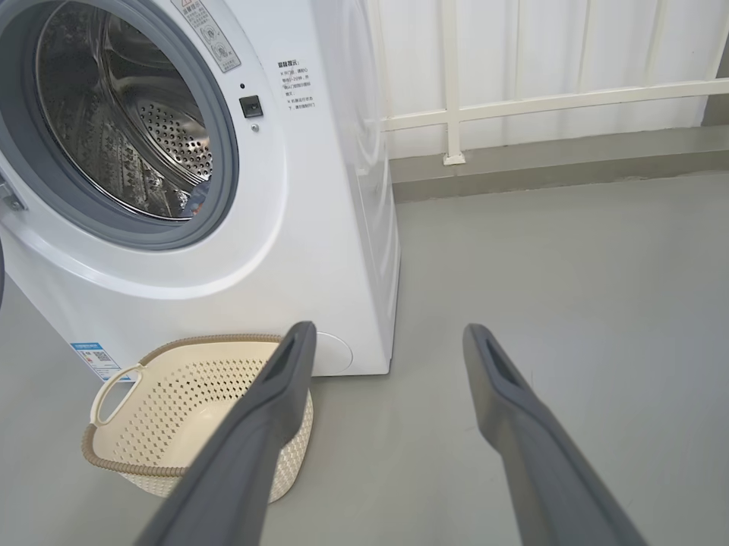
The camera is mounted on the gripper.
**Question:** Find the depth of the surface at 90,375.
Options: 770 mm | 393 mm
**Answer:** 770 mm

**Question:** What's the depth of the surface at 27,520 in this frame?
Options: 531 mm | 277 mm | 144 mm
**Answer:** 531 mm

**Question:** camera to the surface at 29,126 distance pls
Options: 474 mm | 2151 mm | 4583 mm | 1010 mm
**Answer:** 474 mm

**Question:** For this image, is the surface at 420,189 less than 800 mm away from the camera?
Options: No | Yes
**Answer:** No

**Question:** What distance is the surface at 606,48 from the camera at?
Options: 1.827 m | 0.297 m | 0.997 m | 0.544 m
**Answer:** 0.997 m

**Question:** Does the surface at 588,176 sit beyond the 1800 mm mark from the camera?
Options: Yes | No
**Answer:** No

